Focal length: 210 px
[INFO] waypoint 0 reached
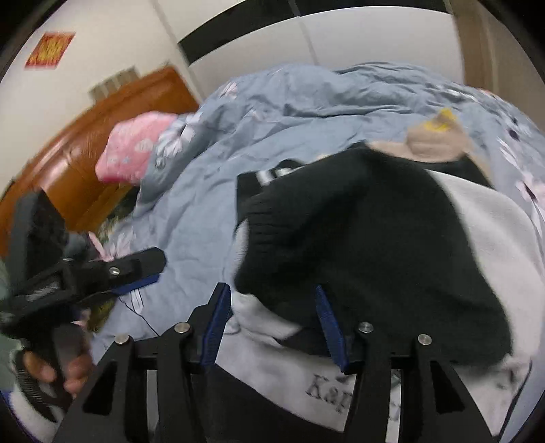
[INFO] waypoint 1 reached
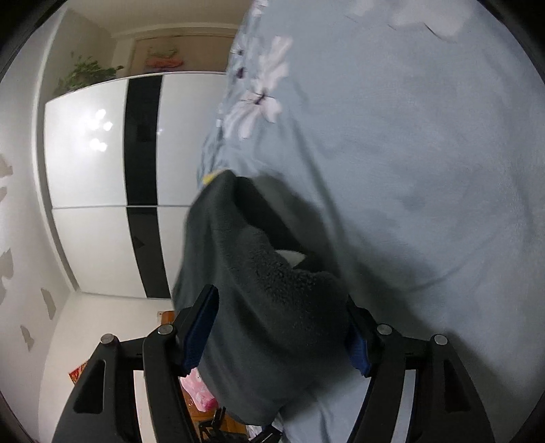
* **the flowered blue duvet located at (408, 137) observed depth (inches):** 2.5
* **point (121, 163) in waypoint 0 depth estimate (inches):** 21.6
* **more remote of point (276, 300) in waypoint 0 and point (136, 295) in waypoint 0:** point (136, 295) in waypoint 0
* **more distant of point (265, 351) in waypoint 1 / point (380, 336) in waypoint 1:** point (265, 351) in waypoint 1
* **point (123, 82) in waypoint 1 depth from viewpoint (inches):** 31.7
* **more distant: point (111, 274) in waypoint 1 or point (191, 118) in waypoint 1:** point (111, 274) in waypoint 1
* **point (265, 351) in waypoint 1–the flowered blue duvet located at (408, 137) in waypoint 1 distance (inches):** 4.6
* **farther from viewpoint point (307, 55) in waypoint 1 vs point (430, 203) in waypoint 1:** point (307, 55) in waypoint 1
